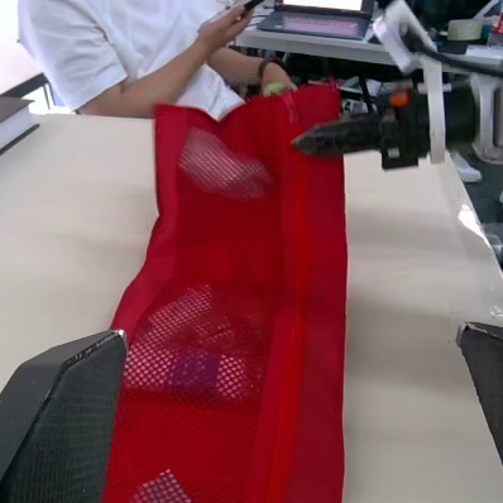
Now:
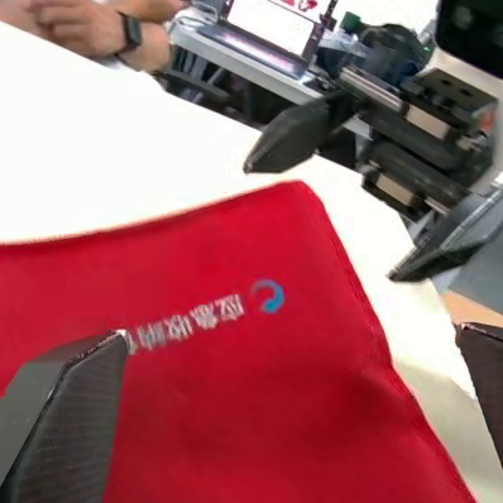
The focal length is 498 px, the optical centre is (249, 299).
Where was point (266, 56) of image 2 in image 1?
[326, 26]
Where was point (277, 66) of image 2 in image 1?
[338, 33]
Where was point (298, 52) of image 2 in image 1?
[357, 7]
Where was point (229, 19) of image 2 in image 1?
[285, 1]
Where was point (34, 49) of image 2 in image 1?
[138, 125]
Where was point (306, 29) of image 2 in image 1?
out of view
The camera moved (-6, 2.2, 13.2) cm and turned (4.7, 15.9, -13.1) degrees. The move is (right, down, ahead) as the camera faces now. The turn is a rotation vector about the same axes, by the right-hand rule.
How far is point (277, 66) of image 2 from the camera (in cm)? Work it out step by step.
Same point in image 1: (338, 33)
Lens distortion: too large to triangulate
Depth ≈ 118.5 cm
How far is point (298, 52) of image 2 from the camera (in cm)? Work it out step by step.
Same point in image 1: (357, 7)
Lens distortion: too large to triangulate
Depth ≈ 131.5 cm
